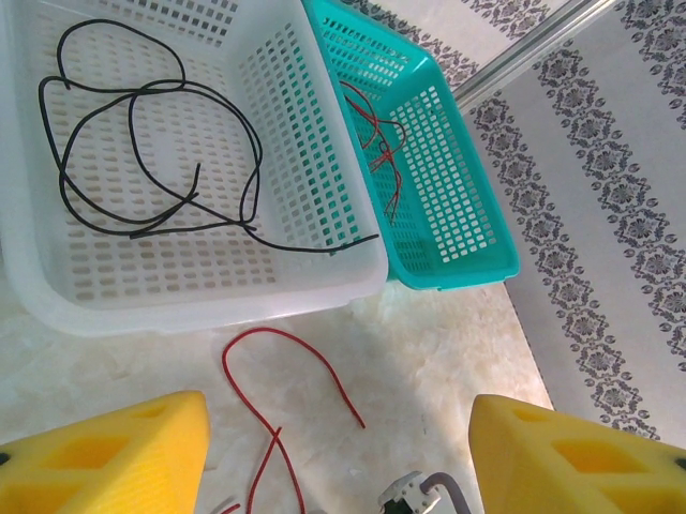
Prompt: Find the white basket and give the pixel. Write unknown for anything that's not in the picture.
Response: (323, 161)

